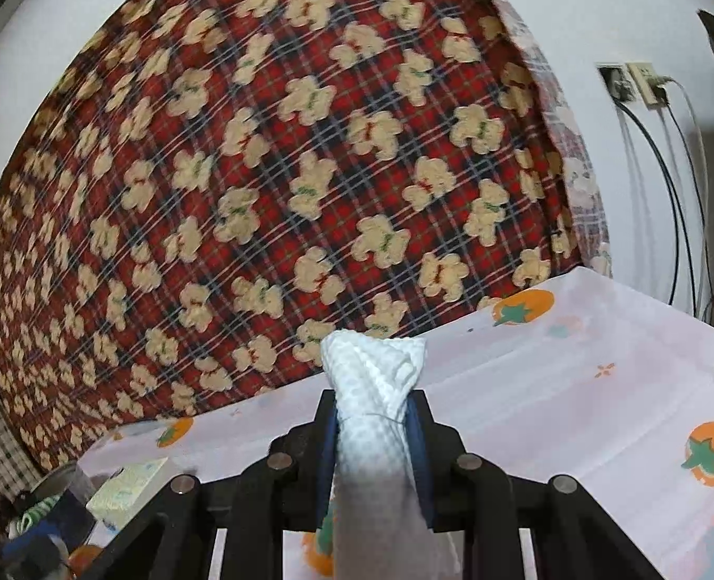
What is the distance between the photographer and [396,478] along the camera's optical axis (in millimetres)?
87

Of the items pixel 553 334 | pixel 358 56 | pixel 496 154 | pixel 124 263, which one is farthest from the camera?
pixel 124 263

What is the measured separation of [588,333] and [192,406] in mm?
607

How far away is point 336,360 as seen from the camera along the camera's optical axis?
121 mm

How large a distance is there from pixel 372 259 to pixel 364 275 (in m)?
0.025

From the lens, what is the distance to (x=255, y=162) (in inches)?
14.70

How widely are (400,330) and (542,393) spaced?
9.72 inches

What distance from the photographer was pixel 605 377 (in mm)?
198

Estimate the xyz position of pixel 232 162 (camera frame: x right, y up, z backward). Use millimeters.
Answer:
(-160, 166, -371)

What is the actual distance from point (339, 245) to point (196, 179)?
0.220 m

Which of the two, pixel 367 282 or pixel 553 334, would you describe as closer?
pixel 553 334

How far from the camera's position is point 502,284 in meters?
0.426

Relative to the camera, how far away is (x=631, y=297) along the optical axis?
26.7cm

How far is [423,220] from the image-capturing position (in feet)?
1.346

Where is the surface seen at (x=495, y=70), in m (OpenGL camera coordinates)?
(0.182, 0.306, -0.336)

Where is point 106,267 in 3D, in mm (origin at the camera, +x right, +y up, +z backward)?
(-416, 47, -417)

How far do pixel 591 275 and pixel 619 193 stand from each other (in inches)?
6.80

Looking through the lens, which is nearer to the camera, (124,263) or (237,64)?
(237,64)

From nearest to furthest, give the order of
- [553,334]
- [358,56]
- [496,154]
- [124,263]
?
[553,334]
[358,56]
[496,154]
[124,263]

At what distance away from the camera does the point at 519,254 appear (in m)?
0.411

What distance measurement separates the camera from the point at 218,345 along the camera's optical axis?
0.456 m

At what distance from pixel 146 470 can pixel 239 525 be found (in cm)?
33.8
